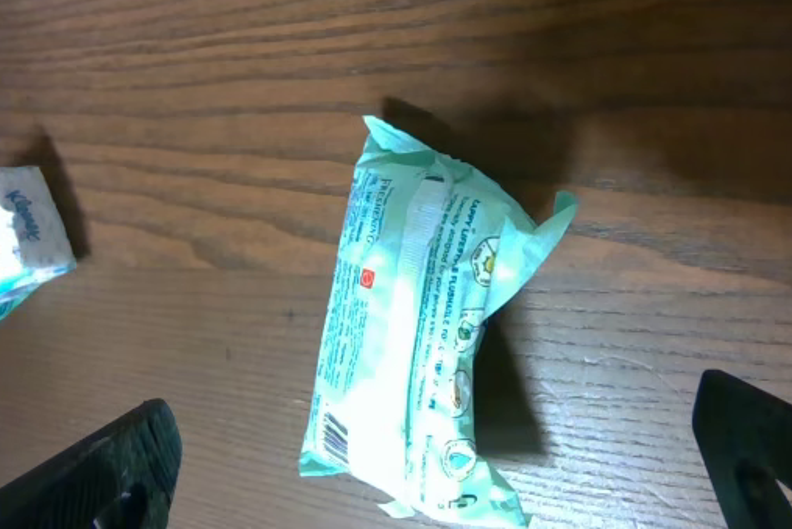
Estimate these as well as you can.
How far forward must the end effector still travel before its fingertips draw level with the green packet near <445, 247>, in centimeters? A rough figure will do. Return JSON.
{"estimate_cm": 4}
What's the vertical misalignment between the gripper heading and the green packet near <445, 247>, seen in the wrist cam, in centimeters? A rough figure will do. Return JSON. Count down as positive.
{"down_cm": -2}
